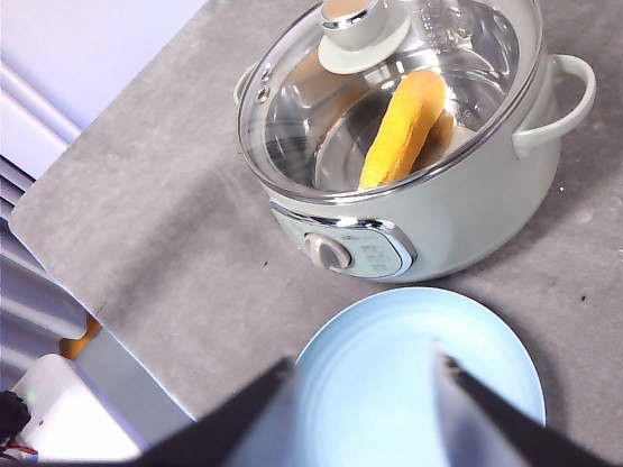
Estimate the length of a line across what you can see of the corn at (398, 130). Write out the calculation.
Actual span ≈ 3.9 cm
Edges: (382, 122), (423, 144)
Apparent span = √((423 - 382)² + (144 - 122)²) = 47 px
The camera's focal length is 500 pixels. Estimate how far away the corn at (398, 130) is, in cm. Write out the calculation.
Depth = focal length × actual span / apparent span = 500 × 3.9 / 47 = 41.5 cm
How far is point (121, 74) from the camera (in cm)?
137.4
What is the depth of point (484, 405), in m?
0.100
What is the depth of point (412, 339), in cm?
40.9
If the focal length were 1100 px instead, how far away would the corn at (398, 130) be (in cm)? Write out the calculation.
Depth = focal length × actual span / apparent span = 1100 × 3.9 / 47 = 91.3 cm
